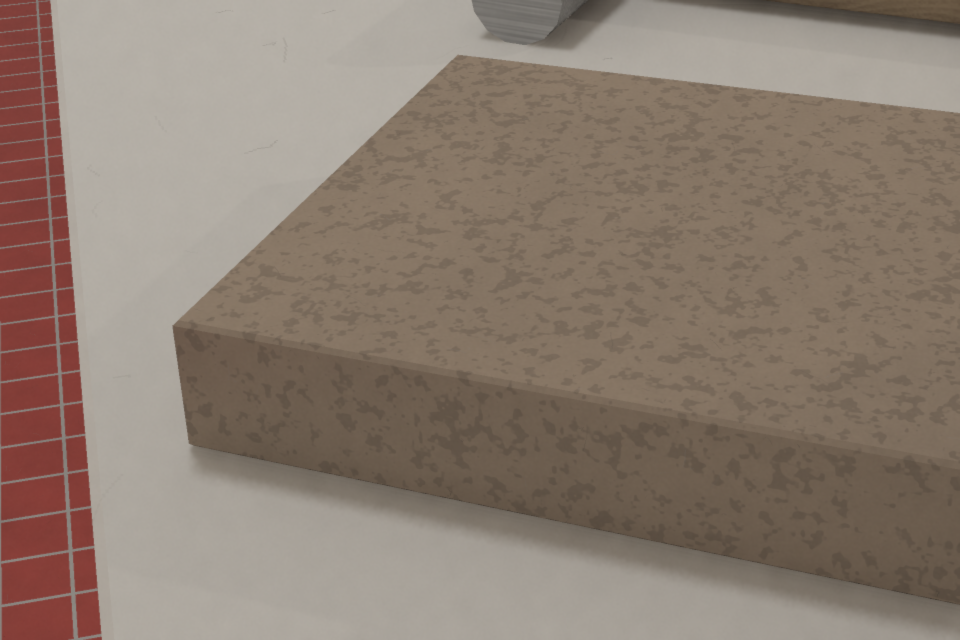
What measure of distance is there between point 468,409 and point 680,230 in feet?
0.203

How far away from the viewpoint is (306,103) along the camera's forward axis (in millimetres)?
439

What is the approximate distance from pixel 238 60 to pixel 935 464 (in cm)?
26.6

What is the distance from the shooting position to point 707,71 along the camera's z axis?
0.449 meters

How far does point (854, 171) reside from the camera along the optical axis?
336 millimetres

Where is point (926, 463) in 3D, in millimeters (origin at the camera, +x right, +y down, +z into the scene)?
(65, 21, 253)

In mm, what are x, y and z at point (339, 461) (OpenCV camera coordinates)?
(-24, 24, 295)

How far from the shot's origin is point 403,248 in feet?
1.030

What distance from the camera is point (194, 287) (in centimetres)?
35.7

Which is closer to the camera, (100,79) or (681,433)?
(681,433)

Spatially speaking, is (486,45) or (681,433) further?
(486,45)

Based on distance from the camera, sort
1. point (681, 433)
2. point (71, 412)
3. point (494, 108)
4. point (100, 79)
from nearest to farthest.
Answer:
point (681, 433) < point (494, 108) < point (100, 79) < point (71, 412)

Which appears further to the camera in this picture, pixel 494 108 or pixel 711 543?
pixel 494 108

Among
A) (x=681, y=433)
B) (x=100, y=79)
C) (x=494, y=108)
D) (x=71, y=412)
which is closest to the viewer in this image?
(x=681, y=433)

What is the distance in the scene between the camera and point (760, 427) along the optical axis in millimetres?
261

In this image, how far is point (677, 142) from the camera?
0.350m

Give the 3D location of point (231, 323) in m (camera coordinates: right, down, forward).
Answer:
(-0.042, 0.001, 0.293)

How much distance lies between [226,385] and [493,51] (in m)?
0.194

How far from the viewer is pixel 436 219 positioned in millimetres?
324

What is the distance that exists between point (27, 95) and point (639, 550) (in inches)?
76.39

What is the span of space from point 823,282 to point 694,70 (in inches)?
6.38

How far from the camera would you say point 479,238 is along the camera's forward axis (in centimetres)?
31.6

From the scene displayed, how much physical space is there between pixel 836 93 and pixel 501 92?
0.338 ft
